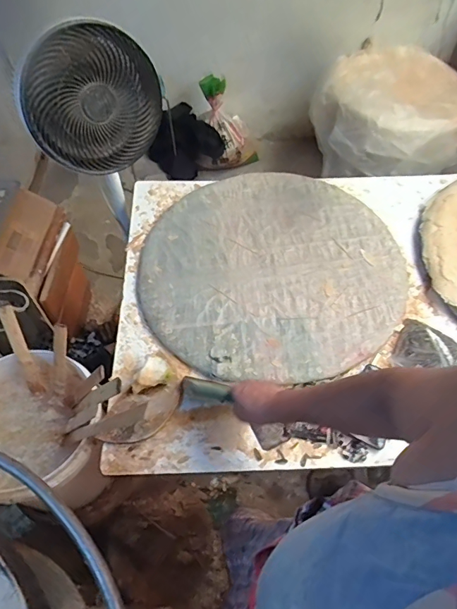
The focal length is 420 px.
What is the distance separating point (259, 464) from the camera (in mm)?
774

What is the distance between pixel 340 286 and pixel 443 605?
79.3 centimetres

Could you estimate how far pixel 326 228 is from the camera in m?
1.076

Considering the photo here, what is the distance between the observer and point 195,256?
101.8 cm

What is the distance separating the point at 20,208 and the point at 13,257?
0.579ft

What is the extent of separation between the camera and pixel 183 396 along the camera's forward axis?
843 millimetres

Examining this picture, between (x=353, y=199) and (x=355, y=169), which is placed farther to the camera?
(x=355, y=169)

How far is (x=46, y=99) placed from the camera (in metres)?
0.810

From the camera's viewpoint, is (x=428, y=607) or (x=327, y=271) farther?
(x=327, y=271)

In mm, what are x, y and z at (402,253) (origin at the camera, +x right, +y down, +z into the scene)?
(425, -125, 1039)

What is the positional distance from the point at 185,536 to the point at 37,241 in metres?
0.956

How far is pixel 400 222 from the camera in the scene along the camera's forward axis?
3.618ft

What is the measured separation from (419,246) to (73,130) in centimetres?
83.2

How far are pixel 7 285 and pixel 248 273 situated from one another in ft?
2.072

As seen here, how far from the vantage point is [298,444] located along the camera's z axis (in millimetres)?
793

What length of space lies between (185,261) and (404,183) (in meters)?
0.645

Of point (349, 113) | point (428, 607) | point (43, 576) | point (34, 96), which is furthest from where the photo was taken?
point (349, 113)

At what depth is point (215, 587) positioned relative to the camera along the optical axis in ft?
4.014

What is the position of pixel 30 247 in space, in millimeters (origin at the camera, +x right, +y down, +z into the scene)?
(-604, -173, 1296)

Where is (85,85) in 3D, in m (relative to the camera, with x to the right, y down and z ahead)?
(-0.282, -0.433, 0.839)

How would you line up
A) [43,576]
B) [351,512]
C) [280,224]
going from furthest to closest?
[280,224], [43,576], [351,512]

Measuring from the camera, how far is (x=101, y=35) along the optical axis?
31.71 inches

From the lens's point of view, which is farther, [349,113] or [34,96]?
[349,113]
